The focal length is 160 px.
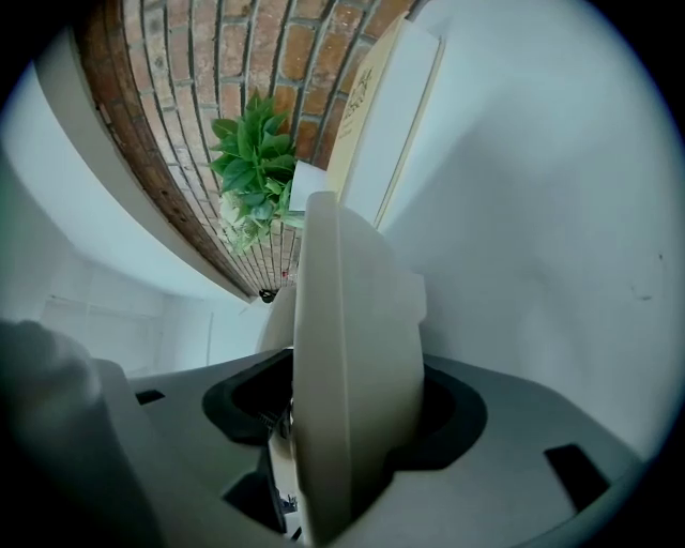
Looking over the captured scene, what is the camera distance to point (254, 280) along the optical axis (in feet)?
5.369

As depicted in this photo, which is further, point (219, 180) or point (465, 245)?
point (219, 180)

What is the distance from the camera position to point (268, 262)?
3.617 feet

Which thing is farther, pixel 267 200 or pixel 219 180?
pixel 219 180

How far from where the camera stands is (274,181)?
0.253m

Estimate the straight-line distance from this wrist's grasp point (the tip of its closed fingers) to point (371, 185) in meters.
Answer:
0.139

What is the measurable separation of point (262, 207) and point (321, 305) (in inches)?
12.84

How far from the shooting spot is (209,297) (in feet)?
6.911

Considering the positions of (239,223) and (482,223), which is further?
(239,223)

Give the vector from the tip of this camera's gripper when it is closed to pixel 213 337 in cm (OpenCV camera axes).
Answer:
(-220.0, 109.1, 215.9)

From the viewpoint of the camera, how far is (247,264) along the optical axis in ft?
3.774

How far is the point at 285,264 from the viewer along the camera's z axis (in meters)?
1.142

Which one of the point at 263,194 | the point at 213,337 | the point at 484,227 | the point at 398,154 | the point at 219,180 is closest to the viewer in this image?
the point at 484,227

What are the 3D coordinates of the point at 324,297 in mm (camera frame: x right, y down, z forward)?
(-6, 10, 63)

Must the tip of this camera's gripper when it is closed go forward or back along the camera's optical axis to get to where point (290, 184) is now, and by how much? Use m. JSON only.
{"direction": "forward", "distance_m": 0.162}

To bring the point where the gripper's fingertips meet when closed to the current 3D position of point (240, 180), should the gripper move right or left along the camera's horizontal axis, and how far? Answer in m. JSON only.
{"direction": "left", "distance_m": 0.176}

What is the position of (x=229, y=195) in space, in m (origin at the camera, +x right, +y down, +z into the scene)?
(-0.259, -0.179, 0.313)

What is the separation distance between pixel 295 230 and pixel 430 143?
26.85 inches

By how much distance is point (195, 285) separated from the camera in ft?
4.300

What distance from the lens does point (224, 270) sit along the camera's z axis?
4.220ft

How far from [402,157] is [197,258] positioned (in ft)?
3.994

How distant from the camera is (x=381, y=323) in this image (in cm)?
6.7

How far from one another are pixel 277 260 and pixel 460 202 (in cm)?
110.7

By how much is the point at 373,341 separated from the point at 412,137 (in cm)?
15.7

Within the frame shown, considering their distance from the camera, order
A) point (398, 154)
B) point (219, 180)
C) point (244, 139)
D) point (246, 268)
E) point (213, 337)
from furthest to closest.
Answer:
point (213, 337)
point (246, 268)
point (219, 180)
point (244, 139)
point (398, 154)

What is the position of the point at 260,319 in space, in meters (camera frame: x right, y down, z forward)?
(-1.426, 0.849, 2.647)

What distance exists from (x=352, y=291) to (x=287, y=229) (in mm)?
709
